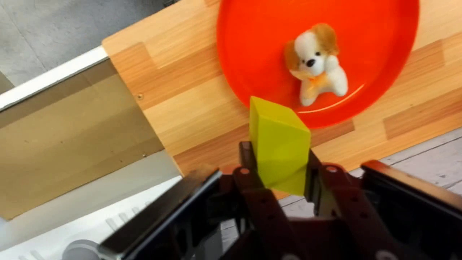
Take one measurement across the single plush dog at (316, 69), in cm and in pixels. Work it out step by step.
Actual span ≈ 5.9 cm
Opposite edges: (305, 31), (323, 93)
Span in the image = √((323 − 305)² + (93 − 31)²) = 65 px
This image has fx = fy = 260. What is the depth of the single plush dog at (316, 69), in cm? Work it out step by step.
Depth = focal length × actual span ÷ span in the image = 260 × 5.9 ÷ 65 = 23.6 cm
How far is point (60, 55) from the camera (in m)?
0.809
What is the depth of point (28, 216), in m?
0.394
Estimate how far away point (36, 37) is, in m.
0.779
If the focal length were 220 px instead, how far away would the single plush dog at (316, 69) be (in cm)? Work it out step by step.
Depth = focal length × actual span ÷ span in the image = 220 × 5.9 ÷ 65 = 20.0 cm
